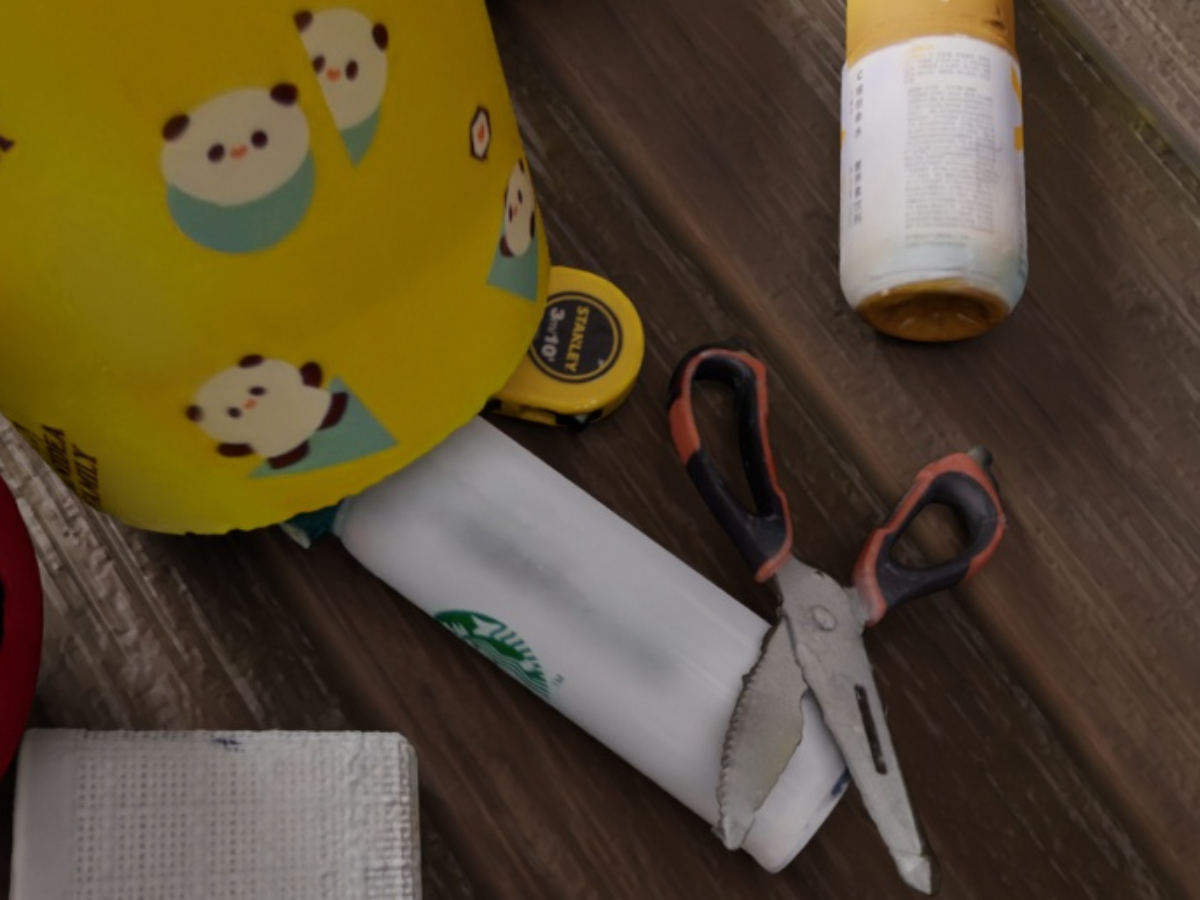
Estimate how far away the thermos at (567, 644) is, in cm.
53.8
